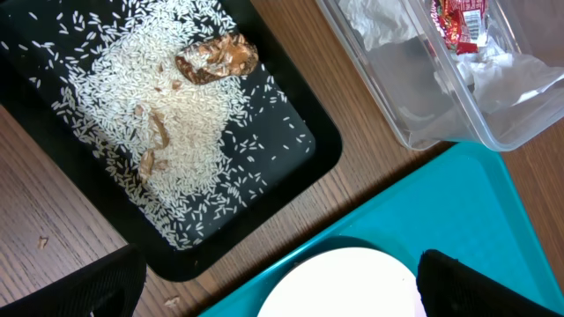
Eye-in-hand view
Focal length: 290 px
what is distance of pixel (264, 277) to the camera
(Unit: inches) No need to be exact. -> 11 inches
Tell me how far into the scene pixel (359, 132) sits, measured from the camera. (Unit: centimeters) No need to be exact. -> 29 centimeters
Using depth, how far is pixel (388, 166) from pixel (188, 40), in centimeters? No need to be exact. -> 23 centimeters
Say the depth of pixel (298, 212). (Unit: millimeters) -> 282 millimeters
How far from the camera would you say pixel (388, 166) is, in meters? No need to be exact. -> 0.30 meters
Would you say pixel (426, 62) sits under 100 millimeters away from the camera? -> Nope
